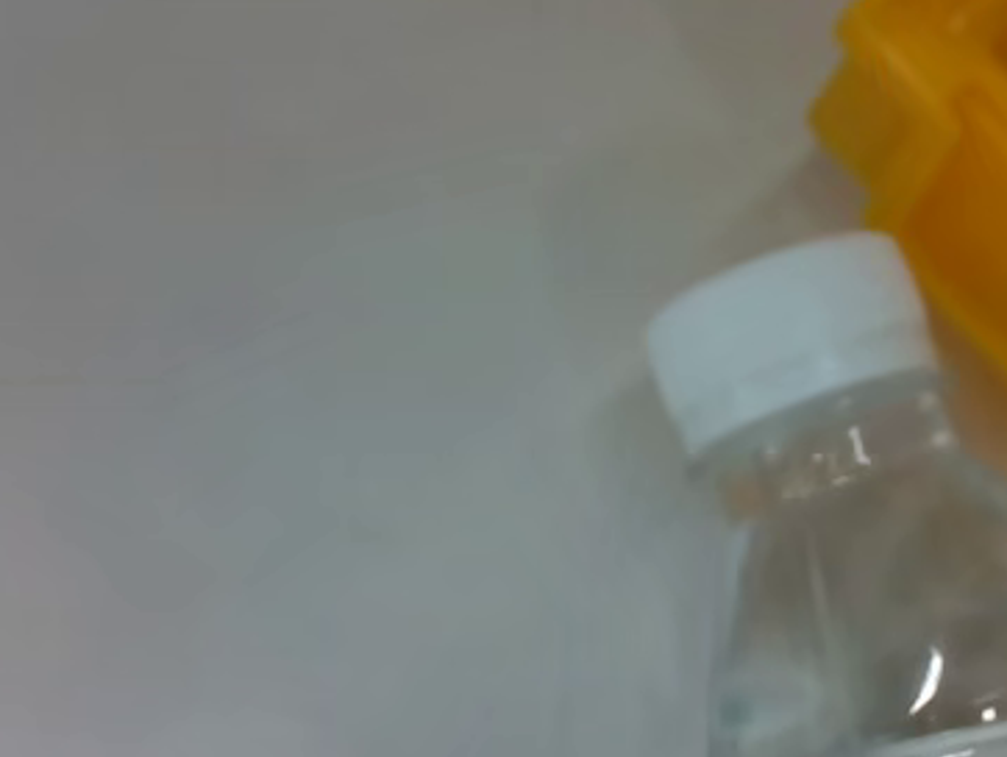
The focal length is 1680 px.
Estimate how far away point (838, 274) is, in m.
0.199
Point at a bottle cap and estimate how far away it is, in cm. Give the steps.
Location: (819, 318)
Edge pixels: (759, 261), (810, 399)
Span in the image = √((810 − 759)² + (399 − 261)²) = 147 px
Physical span ≈ 1.8 cm
Distance = focal length × physical span / span in the image = 1680 × 1.8 / 147 = 20.6 cm
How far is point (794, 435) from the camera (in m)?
0.199
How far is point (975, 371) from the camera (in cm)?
23.4
